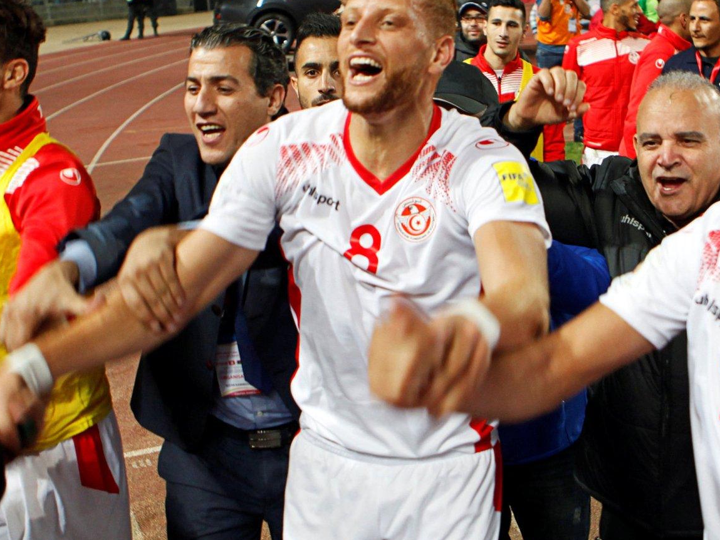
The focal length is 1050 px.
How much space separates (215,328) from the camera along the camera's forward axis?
329cm

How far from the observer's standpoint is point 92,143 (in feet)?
52.3

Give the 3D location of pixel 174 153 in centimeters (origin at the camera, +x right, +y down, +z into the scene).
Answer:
(-61, -39, 353)

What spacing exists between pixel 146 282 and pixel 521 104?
1.28m

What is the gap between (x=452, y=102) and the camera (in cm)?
372

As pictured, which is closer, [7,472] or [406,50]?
[406,50]

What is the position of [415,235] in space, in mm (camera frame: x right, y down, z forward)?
(141, -86, 2648)

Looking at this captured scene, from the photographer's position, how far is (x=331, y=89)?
4492mm

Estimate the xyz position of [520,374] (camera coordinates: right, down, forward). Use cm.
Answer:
(34, 22, 219)

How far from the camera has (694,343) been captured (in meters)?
2.30

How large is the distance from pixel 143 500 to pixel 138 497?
0.04 meters

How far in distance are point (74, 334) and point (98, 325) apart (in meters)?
0.06

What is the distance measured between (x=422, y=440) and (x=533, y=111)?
1.03m

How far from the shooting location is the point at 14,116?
3.47 m

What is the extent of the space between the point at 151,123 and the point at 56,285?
1537 centimetres

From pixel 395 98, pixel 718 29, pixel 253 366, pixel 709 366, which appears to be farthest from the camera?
pixel 718 29

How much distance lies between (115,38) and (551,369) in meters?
29.5

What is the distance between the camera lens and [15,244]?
3.27m

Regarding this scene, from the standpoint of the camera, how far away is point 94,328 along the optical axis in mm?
2449

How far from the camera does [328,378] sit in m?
2.86

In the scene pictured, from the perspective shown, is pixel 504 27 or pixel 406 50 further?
pixel 504 27

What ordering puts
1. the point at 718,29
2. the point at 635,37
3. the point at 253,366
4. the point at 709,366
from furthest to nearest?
the point at 635,37, the point at 718,29, the point at 253,366, the point at 709,366
